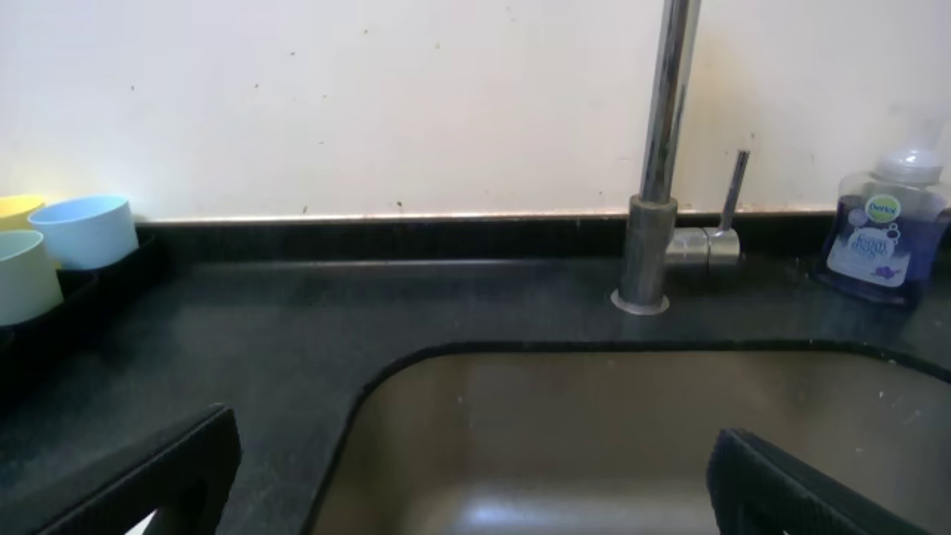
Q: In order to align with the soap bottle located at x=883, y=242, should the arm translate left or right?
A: Right.
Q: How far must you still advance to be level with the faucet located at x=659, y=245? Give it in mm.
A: 269 mm.
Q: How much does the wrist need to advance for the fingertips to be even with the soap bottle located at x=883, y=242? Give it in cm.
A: 28.9 cm.
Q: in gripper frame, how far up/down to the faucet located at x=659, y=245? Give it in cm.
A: 8.2 cm down.
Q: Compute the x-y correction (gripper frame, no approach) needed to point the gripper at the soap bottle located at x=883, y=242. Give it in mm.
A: 324 mm to the right; 87 mm down.
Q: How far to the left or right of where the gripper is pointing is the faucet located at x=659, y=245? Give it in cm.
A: 13.6 cm to the right.
